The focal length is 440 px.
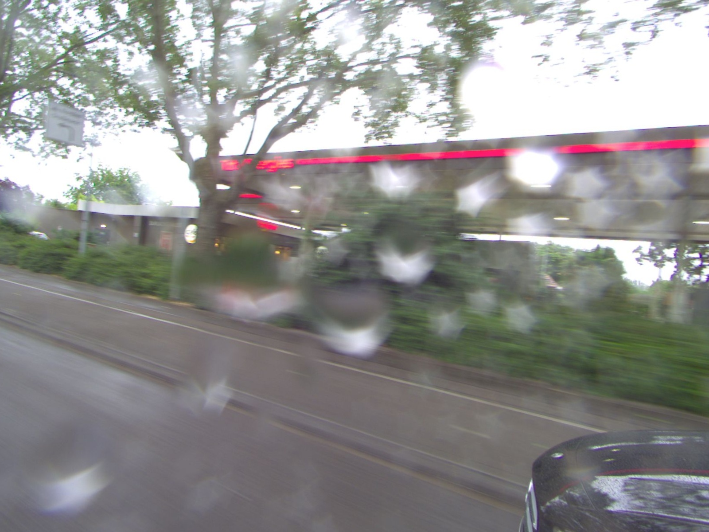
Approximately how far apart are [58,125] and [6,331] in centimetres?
977

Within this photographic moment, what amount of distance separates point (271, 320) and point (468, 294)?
4.66 metres

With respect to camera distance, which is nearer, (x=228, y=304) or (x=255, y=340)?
(x=255, y=340)

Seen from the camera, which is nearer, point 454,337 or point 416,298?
point 454,337

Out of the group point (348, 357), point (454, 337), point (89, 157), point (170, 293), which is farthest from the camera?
point (89, 157)

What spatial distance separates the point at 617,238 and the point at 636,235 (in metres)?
1.84

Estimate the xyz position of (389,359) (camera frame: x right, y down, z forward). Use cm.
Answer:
(66, 171, 830)

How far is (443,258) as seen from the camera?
32.8 ft

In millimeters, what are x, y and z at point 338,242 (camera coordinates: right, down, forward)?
(-313, -433, 8357)

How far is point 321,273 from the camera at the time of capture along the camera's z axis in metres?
9.47

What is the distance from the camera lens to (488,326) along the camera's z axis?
7.63 meters

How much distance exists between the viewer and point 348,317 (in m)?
9.11

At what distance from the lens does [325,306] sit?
9.08 meters

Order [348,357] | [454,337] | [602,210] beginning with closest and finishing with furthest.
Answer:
[454,337] < [348,357] < [602,210]

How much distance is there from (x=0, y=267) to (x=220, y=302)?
36.6ft

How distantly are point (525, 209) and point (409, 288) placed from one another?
13522mm

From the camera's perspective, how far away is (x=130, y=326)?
7.72 metres

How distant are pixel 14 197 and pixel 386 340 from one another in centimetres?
4450

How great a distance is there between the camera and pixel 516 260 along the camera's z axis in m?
19.3

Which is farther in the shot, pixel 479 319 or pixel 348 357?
pixel 348 357

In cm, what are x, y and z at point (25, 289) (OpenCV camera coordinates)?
(-833, 58, 1081)

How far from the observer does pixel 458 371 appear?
24.5ft

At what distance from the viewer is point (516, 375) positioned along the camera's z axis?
7.13 m
